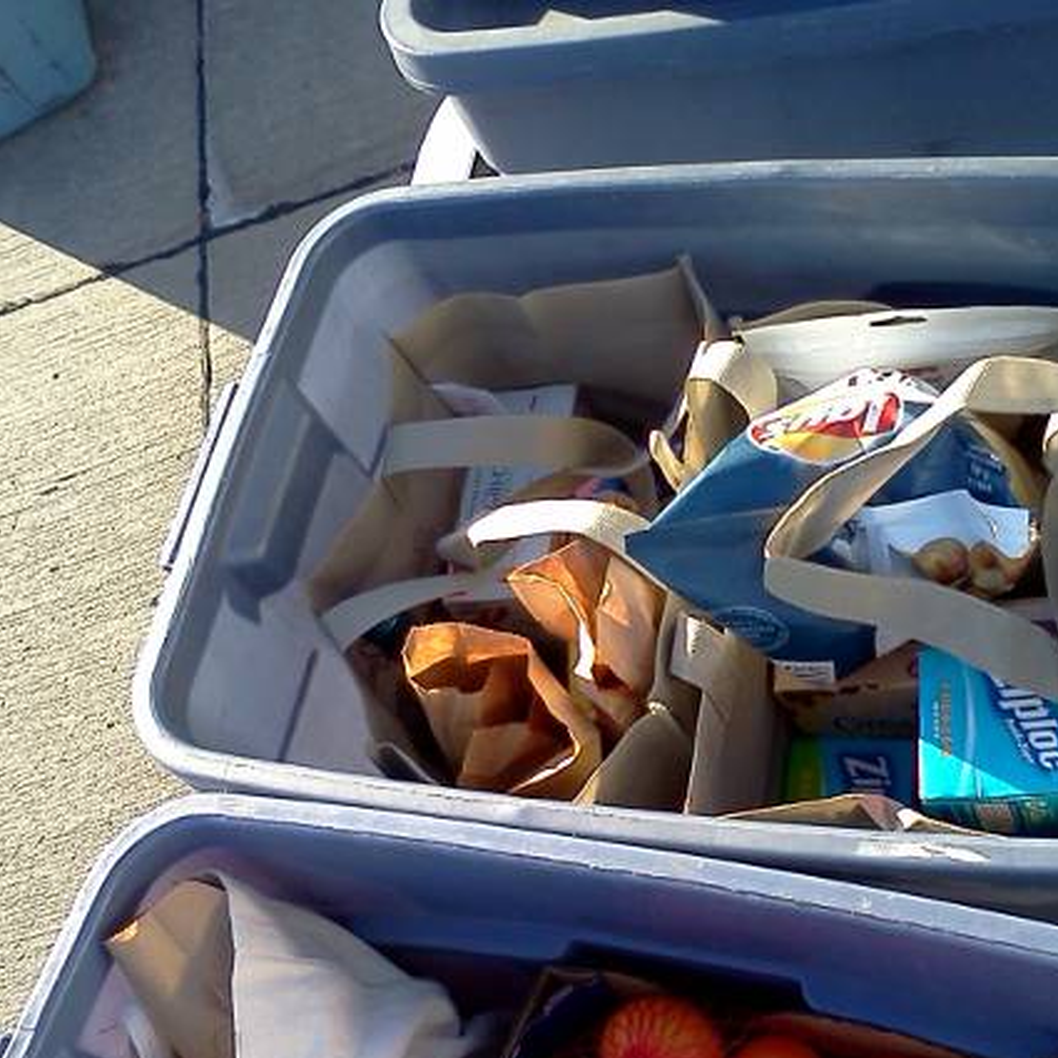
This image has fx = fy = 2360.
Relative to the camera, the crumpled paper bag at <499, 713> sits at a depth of 5.0 feet.
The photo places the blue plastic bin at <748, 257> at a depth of 5.1 feet.
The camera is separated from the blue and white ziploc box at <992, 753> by 4.5 feet.
